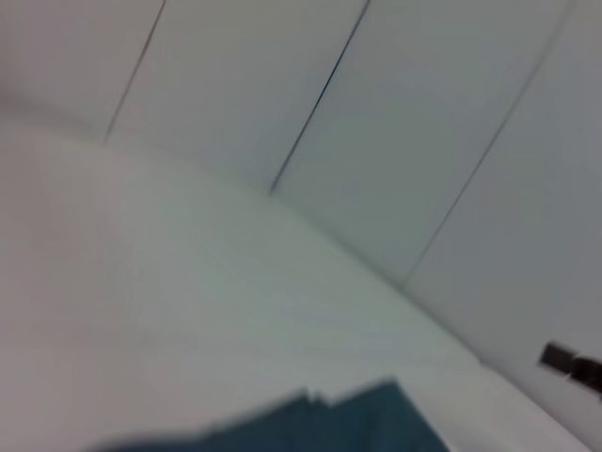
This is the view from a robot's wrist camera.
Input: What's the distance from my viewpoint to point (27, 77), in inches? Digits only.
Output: 33.4
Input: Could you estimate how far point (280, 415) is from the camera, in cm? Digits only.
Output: 40.4
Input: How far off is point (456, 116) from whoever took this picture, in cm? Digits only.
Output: 97.8
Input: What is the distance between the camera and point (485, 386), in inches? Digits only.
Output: 28.9
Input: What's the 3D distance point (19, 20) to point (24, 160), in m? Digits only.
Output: 0.343
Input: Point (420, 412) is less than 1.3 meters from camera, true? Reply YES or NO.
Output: YES
